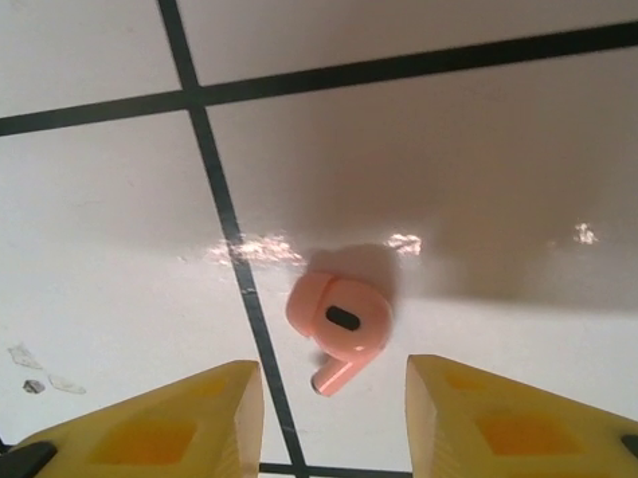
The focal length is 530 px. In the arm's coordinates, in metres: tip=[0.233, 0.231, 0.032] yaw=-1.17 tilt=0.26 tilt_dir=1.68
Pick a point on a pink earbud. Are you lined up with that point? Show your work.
Pink earbud: pixel (337, 312)
Spot straight below the gripper: (345, 347)
Error right in the picture ~ -0.002 m
Error up in the picture ~ 0.005 m
Picture right, in the arm's axes = (cos(yaw), sin(yaw)) = (cos(-1.17), sin(-1.17)) = (0.390, -0.921)
Picture up, in the arm's axes = (-sin(yaw), cos(yaw)) = (0.921, 0.390)
Move = error right * picture right + error up * picture up = -0.002 * (0.390, -0.921) + 0.005 * (0.921, 0.390) = (0.004, 0.004) m
Goal = tip + move = (0.233, 0.231) + (0.004, 0.004) = (0.237, 0.235) m
Length of the move = sqrt(0.004**2 + 0.004**2) = 0.006 m
Lined up (within 0.02 m)? 0.006 < 0.02, so yes
